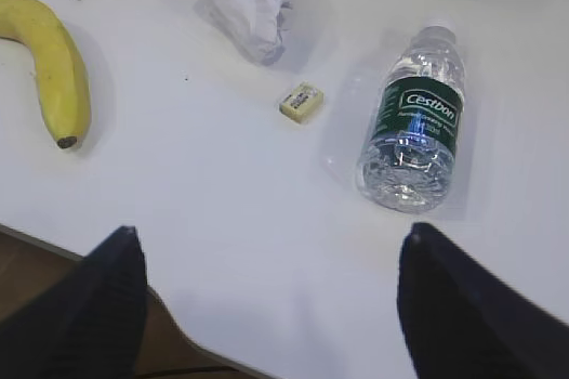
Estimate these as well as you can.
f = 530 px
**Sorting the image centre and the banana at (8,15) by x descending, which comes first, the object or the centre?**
the centre

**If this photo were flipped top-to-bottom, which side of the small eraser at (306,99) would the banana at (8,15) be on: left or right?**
left

